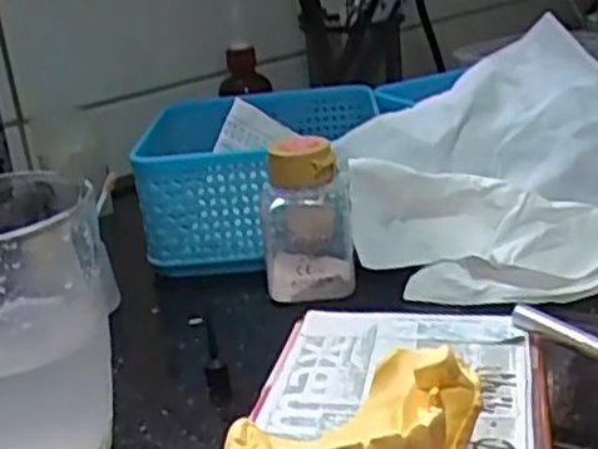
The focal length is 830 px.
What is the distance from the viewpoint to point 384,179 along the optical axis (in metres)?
0.39

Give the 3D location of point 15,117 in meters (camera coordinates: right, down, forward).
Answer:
(-0.221, -0.084, 0.651)

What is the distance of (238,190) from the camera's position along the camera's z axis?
1.364ft

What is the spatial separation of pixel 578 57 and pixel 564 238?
133 millimetres

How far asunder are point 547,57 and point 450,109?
74mm

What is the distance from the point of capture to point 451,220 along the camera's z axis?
0.39m

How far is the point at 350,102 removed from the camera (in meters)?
0.53

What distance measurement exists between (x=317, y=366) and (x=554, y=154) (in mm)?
173

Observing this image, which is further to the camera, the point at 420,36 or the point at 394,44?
the point at 420,36

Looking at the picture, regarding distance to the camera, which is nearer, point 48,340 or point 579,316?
point 48,340

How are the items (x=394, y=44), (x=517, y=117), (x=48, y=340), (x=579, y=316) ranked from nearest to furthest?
1. (x=48, y=340)
2. (x=579, y=316)
3. (x=517, y=117)
4. (x=394, y=44)

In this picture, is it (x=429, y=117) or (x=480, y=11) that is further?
(x=480, y=11)

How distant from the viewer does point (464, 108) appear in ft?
1.35

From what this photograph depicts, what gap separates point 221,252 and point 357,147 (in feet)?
0.30

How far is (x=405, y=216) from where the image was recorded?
393mm

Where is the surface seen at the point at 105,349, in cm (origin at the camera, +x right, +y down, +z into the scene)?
(-6.6, 4.2, 28.3)

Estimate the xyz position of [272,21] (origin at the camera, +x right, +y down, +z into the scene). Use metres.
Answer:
(-0.025, -0.192, 0.788)

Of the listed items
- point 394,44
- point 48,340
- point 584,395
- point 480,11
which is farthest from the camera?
point 480,11

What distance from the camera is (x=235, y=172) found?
412 mm

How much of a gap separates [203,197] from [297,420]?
179mm

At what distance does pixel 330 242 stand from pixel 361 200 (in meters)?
0.03

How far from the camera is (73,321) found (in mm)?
260

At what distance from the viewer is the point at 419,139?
0.40 metres
